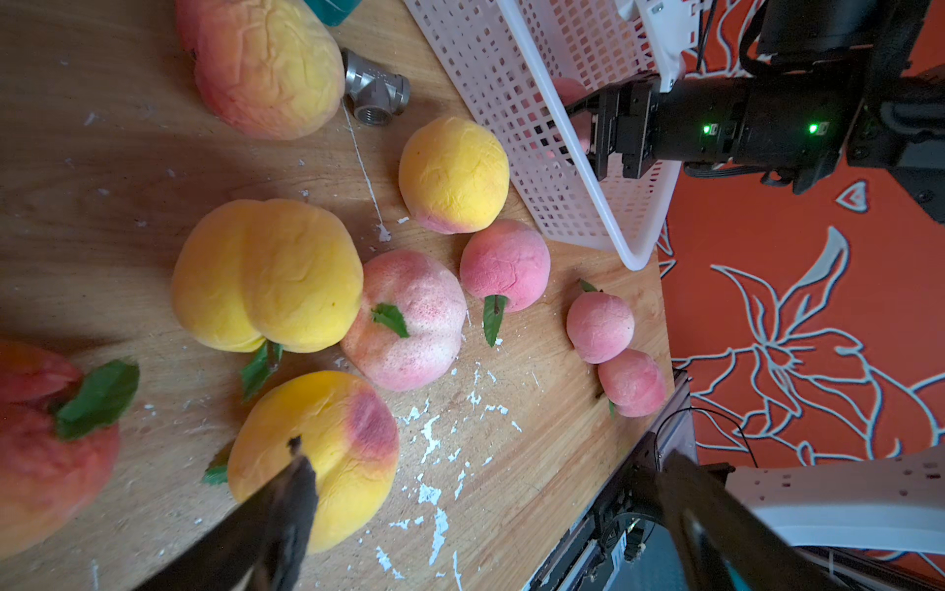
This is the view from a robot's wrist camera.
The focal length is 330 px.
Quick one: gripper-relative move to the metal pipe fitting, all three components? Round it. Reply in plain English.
Your fingertips get to the metal pipe fitting if you move the hand 7 centimeters to the left, 10 centimeters up and 20 centimeters forward.

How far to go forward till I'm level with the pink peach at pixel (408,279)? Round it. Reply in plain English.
The remaining forward travel before the fingers are even with the pink peach at pixel (408,279) is 11 centimeters.

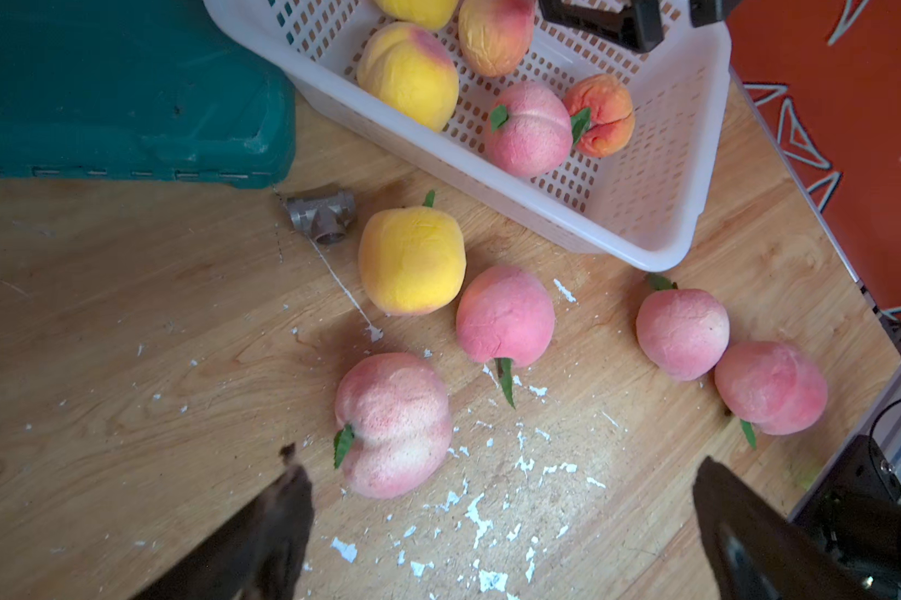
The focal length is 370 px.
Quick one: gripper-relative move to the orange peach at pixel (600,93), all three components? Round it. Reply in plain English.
Your fingertips get to the orange peach at pixel (600,93) if you move the hand 10 centimeters to the right, 8 centimeters up and 29 centimeters forward.

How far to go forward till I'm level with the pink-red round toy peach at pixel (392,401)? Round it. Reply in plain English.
The remaining forward travel before the fingers are even with the pink-red round toy peach at pixel (392,401) is 10 centimeters.

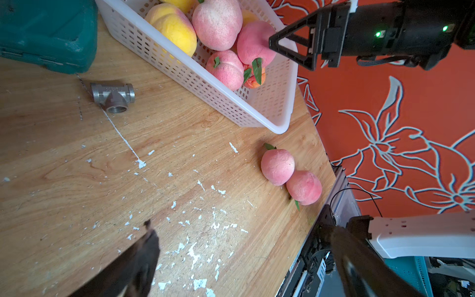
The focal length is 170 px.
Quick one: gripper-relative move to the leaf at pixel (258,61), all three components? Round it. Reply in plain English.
Your fingertips get to the leaf at pixel (258,61) if you move the hand 3 centimeters to the right, 8 centimeters up and 27 centimeters forward.

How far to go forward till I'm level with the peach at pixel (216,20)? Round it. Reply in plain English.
The remaining forward travel before the fingers are even with the peach at pixel (216,20) is 23 centimeters.

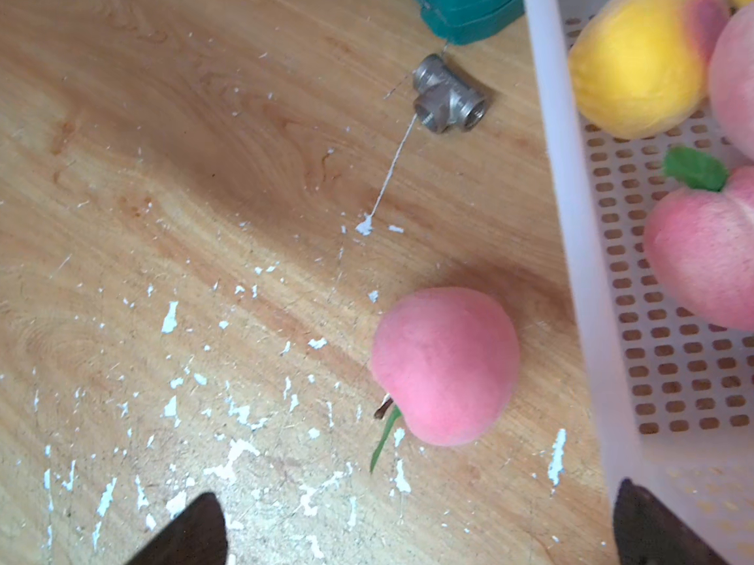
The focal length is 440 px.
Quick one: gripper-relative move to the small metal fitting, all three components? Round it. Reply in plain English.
Your fingertips get to the small metal fitting if you move the hand 1 centimeter to the right, 5 centimeters up and 23 centimeters forward.

